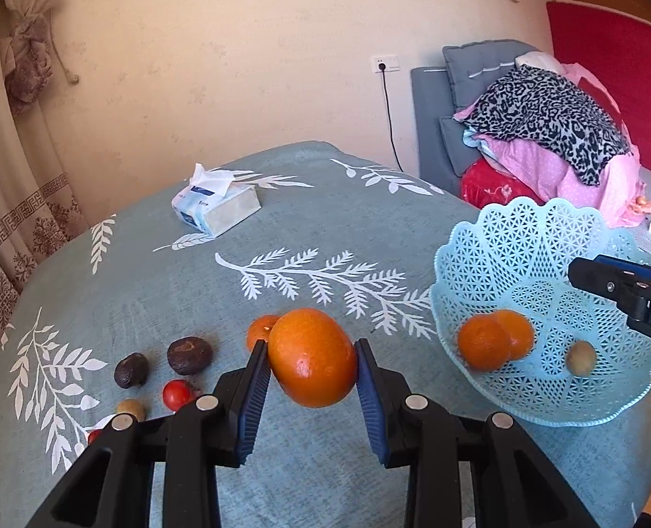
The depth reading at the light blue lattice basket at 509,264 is 24.3cm.
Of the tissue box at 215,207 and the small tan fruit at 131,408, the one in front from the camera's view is the small tan fruit.
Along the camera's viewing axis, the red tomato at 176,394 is 18.9cm out.
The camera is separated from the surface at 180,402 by 18.8cm.
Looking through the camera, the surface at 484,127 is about 117.1cm away.
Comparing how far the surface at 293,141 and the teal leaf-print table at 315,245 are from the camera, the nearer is the teal leaf-print table at 315,245.
